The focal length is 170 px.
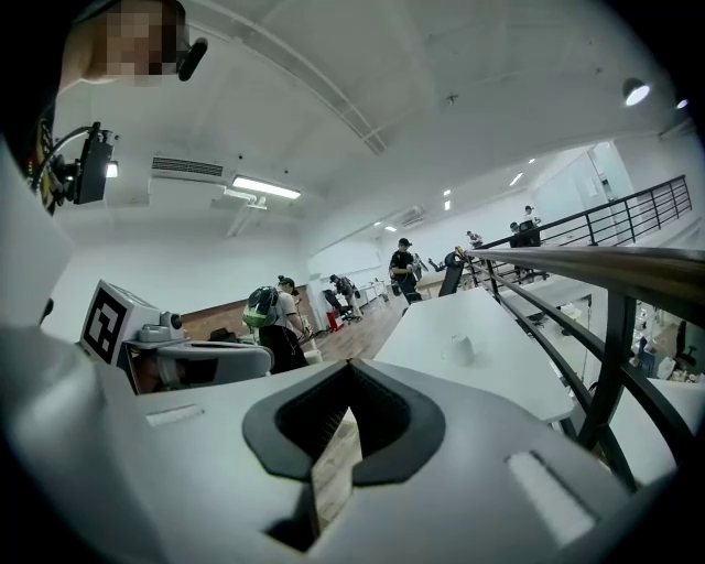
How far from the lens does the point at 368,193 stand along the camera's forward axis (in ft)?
10.873

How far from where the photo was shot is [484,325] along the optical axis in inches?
23.61

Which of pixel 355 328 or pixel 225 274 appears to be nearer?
pixel 225 274

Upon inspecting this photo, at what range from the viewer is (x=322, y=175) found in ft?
10.404

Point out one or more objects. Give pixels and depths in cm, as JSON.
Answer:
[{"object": "small cup", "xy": [462, 348], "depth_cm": 42.1}]

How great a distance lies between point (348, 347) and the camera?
312.9 cm

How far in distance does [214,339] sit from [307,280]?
2.797 meters

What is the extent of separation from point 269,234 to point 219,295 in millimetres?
1960

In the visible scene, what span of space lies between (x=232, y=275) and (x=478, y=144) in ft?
17.646

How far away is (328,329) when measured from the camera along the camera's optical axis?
15.424ft

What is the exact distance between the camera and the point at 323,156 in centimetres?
264.7

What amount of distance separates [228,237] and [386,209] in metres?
3.414

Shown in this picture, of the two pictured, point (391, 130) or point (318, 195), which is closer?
point (391, 130)

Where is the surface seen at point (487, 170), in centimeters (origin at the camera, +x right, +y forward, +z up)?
(242.9, 215.8, 195.1)

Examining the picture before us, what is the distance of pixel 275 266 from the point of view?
12.856ft

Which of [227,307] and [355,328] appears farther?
[355,328]

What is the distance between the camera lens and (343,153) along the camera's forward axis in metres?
2.709

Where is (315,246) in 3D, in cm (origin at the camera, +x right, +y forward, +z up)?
(-96.3, 435.8, 88.7)
